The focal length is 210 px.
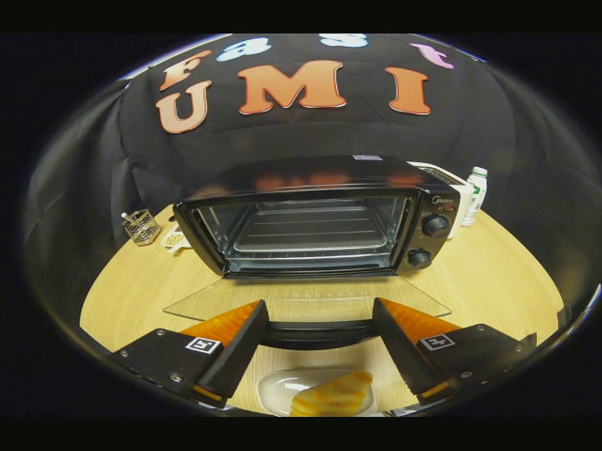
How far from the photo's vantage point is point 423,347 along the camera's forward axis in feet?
0.211

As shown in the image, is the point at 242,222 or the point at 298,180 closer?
the point at 298,180

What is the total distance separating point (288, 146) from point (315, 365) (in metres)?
0.742

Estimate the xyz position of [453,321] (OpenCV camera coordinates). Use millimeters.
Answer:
(230, 167, 213)

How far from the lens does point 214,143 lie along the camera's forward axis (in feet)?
2.342

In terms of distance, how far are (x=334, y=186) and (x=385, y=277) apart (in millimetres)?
210

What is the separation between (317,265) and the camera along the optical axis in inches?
12.76

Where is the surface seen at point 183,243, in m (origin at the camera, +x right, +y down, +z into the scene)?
(-0.301, 0.048, 0.459)

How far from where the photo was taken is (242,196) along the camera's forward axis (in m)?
0.236

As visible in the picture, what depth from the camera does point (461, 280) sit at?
0.910 feet

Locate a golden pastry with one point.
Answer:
(334, 394)

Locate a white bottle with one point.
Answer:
(475, 195)

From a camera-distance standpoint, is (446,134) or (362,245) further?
(446,134)

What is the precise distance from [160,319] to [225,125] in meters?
0.748

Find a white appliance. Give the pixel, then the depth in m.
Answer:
(446,175), 0.375 m

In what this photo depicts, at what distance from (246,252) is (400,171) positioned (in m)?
0.287

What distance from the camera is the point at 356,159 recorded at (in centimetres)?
35.8

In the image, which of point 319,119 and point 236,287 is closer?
point 236,287

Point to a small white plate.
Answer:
(273, 388)

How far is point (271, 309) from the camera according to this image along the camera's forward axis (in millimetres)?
292

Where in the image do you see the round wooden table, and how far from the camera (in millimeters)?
(490, 275), 267 millimeters

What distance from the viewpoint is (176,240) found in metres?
0.483

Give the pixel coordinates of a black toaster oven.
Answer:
(320, 216)
